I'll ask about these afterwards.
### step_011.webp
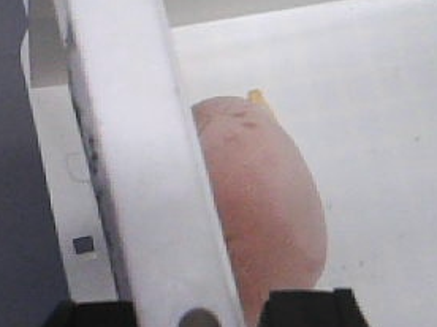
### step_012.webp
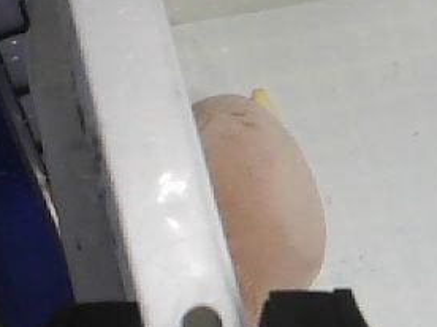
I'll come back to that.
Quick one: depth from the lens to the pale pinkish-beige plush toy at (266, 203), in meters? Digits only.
0.295

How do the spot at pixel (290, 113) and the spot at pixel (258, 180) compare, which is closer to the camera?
spot at pixel (258, 180)

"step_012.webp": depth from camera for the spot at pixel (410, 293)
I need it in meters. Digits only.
0.366

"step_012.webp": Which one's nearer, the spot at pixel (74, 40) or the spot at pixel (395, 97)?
spot at pixel (74, 40)

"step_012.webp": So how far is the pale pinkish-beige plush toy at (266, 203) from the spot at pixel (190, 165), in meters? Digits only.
0.180

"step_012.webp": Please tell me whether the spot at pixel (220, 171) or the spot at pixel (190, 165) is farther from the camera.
spot at pixel (220, 171)

